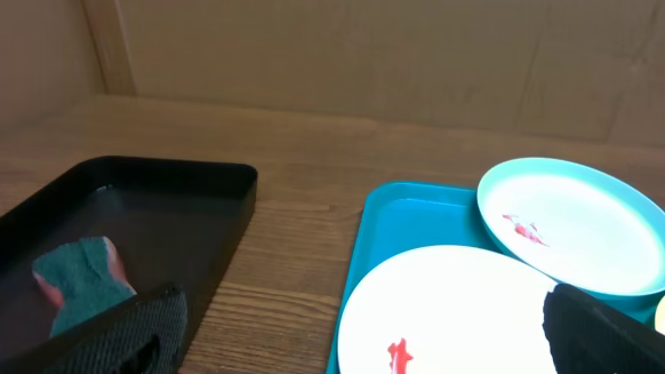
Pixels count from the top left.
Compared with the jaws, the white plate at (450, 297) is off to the right.
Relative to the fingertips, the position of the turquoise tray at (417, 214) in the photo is higher.
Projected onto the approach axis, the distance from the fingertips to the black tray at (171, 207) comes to 25 cm.
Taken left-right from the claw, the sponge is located 21 cm left.
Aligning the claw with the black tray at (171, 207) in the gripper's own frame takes 20 cm left and 13 cm down.
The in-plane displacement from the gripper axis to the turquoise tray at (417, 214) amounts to 5 cm right and 14 cm down.
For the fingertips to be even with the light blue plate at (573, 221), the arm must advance 24 cm.
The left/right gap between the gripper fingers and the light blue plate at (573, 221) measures 21 cm right.
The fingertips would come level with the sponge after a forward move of 13 cm.
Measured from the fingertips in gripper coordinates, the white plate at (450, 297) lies 7 cm right, 15 cm down and 15 cm forward.
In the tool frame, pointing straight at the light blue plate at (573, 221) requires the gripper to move down.
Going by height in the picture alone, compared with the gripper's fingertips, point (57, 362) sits lower.
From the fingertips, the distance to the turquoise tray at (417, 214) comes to 30 cm.
